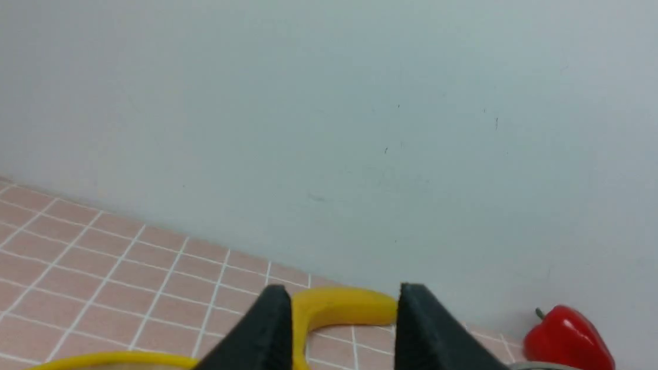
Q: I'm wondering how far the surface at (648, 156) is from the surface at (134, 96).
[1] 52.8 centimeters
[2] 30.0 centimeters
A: [1]
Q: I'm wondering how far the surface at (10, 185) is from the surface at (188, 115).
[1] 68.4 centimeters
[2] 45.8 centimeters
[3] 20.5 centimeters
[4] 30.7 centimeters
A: [3]
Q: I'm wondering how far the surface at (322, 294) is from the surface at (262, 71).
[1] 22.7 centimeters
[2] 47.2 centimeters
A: [1]
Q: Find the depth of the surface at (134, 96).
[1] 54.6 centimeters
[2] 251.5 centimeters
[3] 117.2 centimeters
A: [1]
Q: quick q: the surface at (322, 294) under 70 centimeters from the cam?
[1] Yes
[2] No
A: [1]
